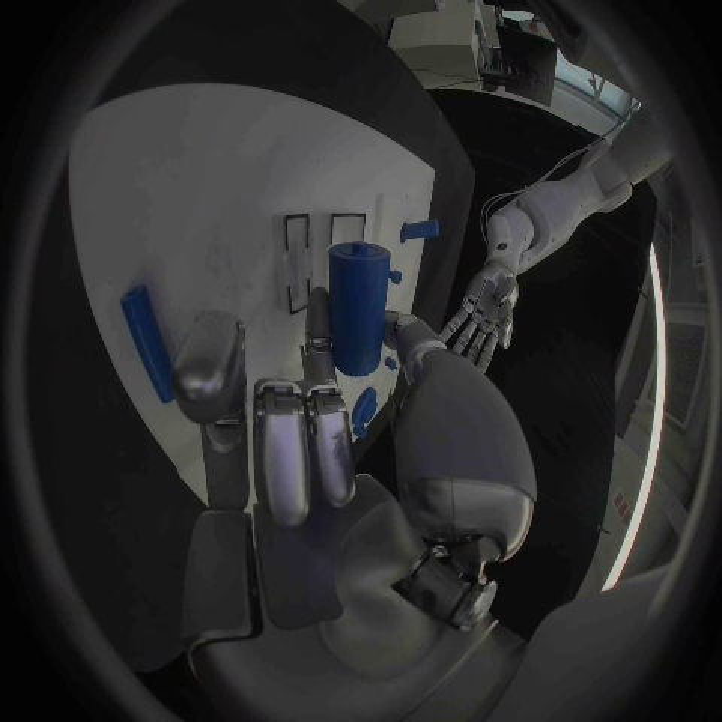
<question>Tell me how far into the scene pixel (288, 208) sits, measured from the camera. Round it.</question>
<answer>About 12 cm from the camera.</answer>
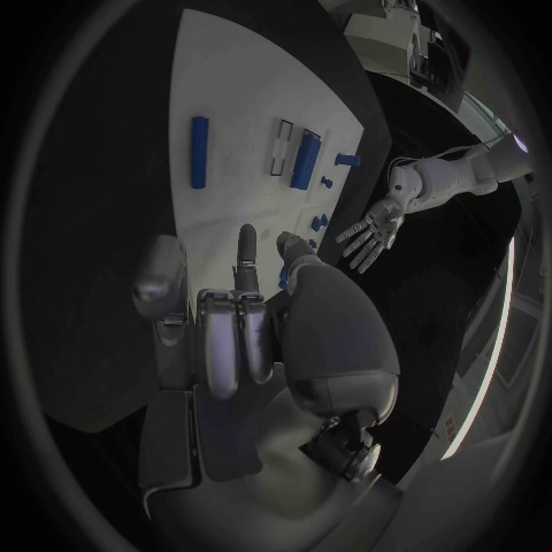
<question>Tell me how far into the scene the bar seen at (198, 151) sits, measured from the camera. Round it.</question>
<answer>About 10 cm from the camera.</answer>
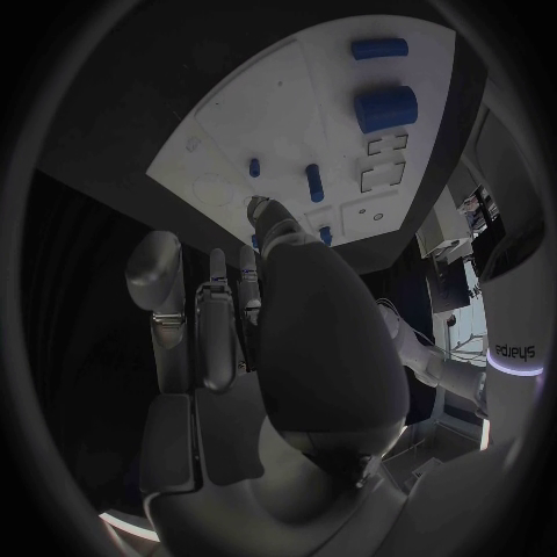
<question>Tell me how far into the scene the board seen at (267, 105) sits, measured from the camera. Round it.</question>
<answer>About 10 cm from the camera.</answer>
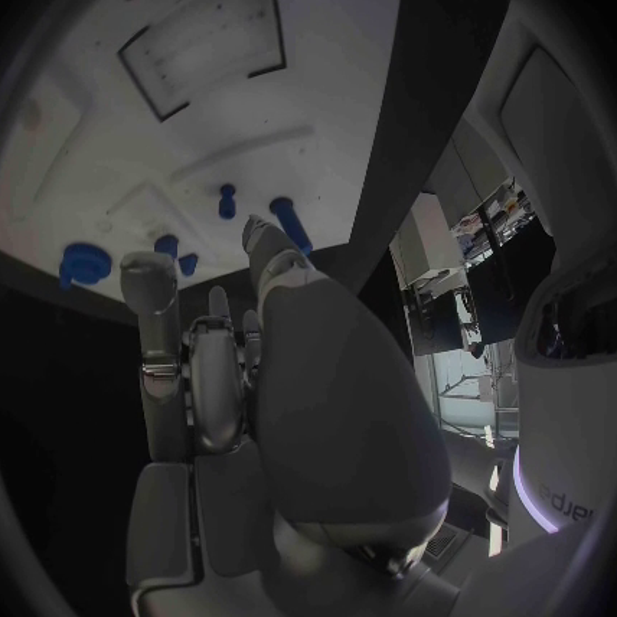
<question>Tell me how far into the scene pixel (376, 114) sits, measured from the camera. Round it.</question>
<answer>About 11 cm from the camera.</answer>
